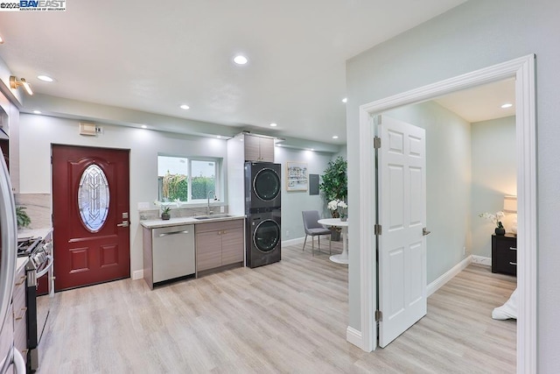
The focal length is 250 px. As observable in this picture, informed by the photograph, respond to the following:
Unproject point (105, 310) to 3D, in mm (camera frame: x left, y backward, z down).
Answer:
(2012, -2836, 1422)

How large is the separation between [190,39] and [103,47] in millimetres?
732

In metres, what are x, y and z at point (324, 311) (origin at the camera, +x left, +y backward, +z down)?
(-0.50, -2.79, 1.41)

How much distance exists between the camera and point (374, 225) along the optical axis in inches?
81.7

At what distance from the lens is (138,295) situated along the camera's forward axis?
10.6ft

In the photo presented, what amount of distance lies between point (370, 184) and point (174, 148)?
3417 mm

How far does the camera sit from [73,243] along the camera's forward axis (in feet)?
11.3

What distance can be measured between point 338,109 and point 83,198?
391cm

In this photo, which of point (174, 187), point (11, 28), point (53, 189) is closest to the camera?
point (11, 28)

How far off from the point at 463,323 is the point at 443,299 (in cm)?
56

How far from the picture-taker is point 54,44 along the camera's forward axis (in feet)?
6.28

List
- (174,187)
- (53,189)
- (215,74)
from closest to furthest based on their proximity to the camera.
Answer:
(215,74) → (53,189) → (174,187)

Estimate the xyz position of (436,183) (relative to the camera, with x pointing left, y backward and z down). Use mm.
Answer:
(-2073, -3266, -46)

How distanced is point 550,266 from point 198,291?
3445mm

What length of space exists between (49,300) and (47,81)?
2.56 meters

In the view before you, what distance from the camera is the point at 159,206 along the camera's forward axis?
3.99m

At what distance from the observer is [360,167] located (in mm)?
2086

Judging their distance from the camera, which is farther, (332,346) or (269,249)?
(269,249)

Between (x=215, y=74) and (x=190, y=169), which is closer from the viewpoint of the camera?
(x=215, y=74)

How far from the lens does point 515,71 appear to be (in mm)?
1307

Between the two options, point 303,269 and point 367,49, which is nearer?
point 367,49

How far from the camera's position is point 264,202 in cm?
448

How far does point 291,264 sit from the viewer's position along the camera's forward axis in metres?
4.50
